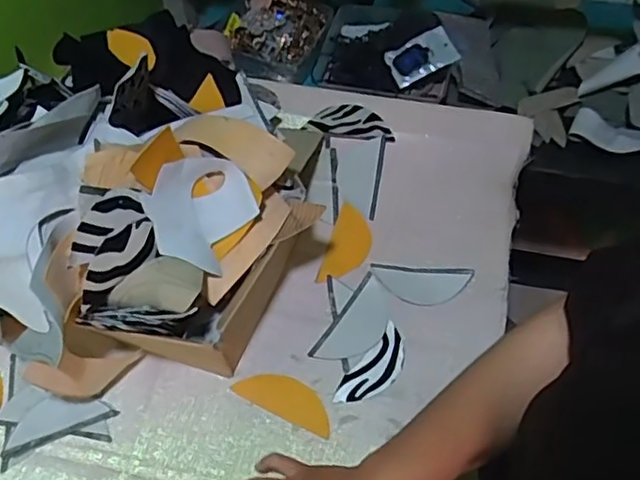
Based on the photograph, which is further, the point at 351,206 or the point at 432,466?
the point at 351,206

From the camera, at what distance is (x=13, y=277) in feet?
1.630

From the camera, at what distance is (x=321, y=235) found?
0.705 meters

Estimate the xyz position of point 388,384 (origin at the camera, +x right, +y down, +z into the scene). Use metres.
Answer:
(0.067, 0.143, 0.613)

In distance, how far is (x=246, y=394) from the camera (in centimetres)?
60.3

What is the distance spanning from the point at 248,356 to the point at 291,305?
0.074 meters

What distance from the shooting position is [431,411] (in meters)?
0.470

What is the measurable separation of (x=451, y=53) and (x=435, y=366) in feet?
1.654

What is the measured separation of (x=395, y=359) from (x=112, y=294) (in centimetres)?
28.5

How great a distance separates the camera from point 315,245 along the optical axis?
70.4 cm

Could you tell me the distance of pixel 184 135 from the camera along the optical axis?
1.905ft

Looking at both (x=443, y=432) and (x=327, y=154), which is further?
(x=327, y=154)

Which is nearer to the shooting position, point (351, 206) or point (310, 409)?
point (310, 409)

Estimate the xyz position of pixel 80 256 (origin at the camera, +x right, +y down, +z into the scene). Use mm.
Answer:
(-191, 13, 484)

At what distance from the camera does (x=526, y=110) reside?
93.8 cm

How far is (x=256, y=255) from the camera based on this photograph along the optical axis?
0.572m

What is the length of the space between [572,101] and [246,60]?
492 millimetres

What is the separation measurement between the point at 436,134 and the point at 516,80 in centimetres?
29.0

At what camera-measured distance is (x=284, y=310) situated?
658 mm

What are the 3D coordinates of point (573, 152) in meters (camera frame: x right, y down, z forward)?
(0.362, -0.126, 0.902)

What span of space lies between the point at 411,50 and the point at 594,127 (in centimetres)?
28.9

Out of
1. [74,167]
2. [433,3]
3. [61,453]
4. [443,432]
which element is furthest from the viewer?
[433,3]

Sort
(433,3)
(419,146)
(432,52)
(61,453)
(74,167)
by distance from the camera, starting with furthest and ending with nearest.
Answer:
(433,3) → (432,52) → (419,146) → (61,453) → (74,167)
